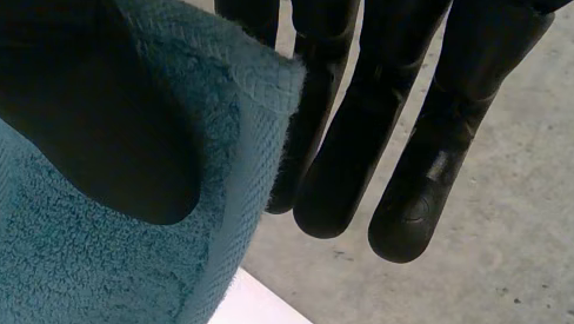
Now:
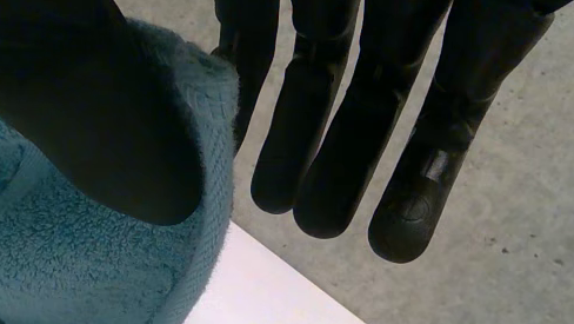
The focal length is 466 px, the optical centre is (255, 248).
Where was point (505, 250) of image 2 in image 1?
[517, 300]
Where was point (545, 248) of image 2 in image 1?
[557, 298]
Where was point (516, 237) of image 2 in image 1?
[528, 287]
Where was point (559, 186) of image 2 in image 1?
[570, 237]
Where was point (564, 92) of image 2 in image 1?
[571, 146]
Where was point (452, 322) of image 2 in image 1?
out of view
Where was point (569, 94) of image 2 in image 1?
out of view
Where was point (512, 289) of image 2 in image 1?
out of view
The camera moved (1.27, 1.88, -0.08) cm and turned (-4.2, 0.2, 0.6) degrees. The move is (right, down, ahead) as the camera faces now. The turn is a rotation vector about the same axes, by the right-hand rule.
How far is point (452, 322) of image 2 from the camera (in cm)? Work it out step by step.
Match in image 1: out of view, so can't triangulate
Estimated depth ≈ 68.6 cm
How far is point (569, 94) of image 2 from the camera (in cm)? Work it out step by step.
Match in image 1: out of view, so can't triangulate
Estimated depth ≈ 57.4 cm
